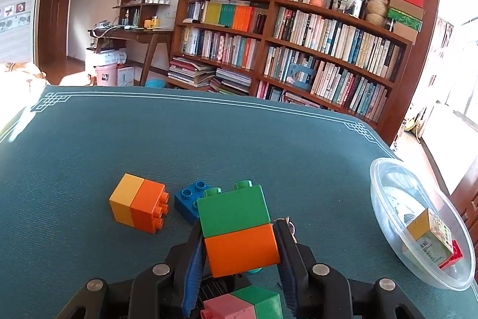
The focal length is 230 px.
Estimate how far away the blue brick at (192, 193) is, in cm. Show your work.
Real span ≈ 3.6 cm
Opposite edges: (182, 216), (199, 180)
Apparent span = √((199 - 182)² + (216 - 180)²) = 40 px
Depth = focal length × real span / apparent span = 230 × 3.6 / 40 = 20.7 cm
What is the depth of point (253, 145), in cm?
31.7
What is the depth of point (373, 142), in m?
0.436
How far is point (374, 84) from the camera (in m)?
1.010
